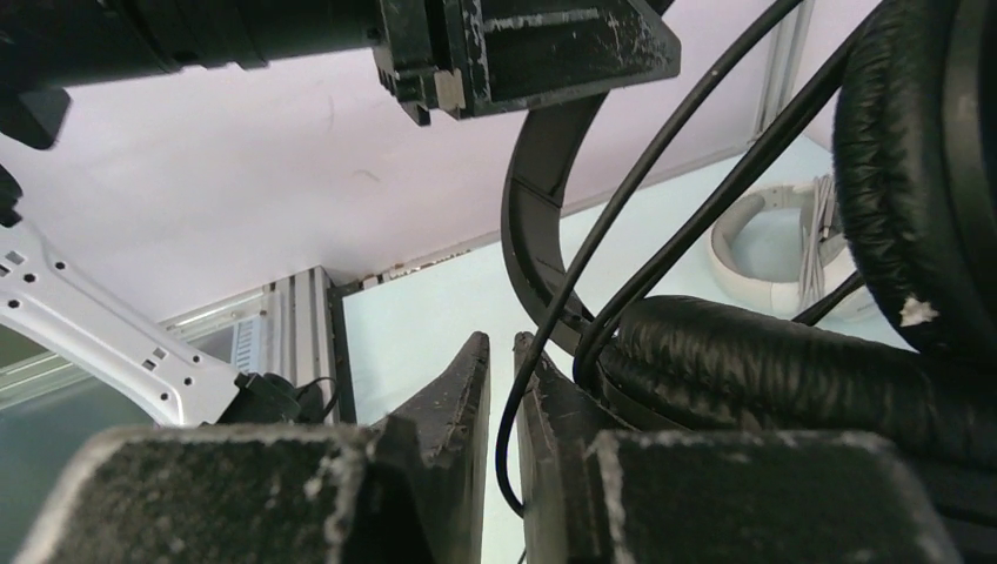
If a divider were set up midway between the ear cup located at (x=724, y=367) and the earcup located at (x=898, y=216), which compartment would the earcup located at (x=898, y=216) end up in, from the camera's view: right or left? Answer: Right.
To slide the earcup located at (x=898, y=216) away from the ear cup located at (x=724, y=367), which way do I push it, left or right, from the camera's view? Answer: Right.
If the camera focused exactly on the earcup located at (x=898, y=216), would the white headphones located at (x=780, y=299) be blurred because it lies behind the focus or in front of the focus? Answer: Behind the focus.
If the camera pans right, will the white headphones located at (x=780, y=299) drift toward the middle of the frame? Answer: Yes.
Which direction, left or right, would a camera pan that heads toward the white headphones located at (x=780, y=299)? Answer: Right.
